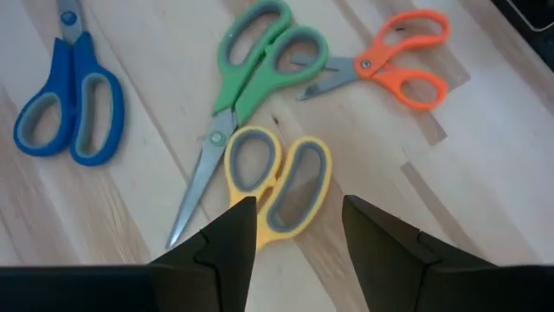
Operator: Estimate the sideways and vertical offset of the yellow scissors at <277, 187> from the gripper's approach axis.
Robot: It's 1.1 cm left and 3.0 cm down.
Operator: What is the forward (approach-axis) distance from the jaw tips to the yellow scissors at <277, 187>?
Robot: 8.0 cm or so.
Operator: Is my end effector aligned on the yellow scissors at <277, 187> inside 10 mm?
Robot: no
